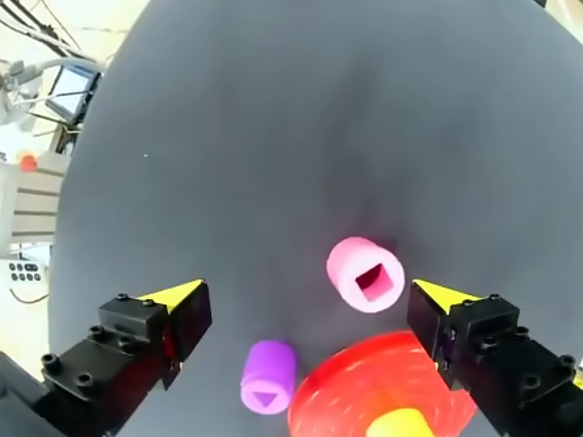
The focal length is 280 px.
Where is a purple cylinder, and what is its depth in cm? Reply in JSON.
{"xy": [269, 377], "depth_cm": 13.2}
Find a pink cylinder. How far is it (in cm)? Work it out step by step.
Location: (368, 276)
Endpoints: (342, 297), (388, 250)
Span in pixels = sqrt((388 - 342)^2 + (297 - 250)^2) = 66 px
Real span ≈ 3.4 cm
Depth = focal length * real span / span in pixels = 280 * 3.4 / 66 = 14.4 cm
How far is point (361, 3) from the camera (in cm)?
20.5
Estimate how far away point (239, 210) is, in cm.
18.7
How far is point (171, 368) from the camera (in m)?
0.064
